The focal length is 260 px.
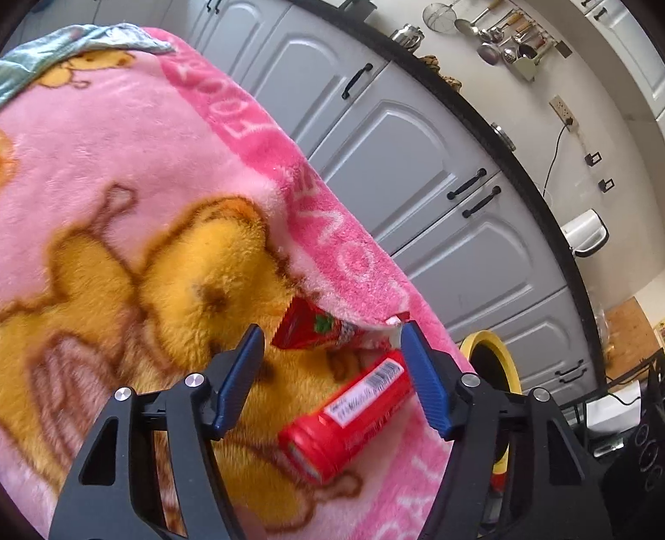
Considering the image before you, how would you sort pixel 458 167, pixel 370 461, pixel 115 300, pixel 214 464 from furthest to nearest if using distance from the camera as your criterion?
pixel 458 167, pixel 370 461, pixel 115 300, pixel 214 464

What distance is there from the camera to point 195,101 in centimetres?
18.9

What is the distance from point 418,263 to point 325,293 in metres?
0.652

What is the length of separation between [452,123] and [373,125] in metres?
0.213

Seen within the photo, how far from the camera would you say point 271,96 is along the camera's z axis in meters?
0.702

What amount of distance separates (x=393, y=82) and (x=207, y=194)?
62.2cm

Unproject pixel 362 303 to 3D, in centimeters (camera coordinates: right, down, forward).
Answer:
(2.2, 2.4, 18.9)

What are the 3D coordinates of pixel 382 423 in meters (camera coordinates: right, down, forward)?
(0.027, 0.081, 0.119)

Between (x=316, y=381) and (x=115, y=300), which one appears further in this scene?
(x=316, y=381)

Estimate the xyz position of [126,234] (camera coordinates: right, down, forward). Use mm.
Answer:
(-109, -18, 106)

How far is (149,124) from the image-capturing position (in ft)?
0.471

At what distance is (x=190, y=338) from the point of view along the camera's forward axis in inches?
4.03

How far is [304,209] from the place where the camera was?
20.3cm

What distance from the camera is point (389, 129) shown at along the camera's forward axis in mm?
608

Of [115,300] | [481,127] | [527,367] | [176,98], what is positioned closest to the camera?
[115,300]

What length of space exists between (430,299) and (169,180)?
0.805m

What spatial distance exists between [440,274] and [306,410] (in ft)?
2.335

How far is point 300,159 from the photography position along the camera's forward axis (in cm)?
21.2

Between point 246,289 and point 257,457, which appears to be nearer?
point 257,457

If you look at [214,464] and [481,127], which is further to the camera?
[481,127]

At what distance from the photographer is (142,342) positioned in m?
0.091

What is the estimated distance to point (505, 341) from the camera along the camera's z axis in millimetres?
728

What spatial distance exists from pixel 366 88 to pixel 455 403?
727mm
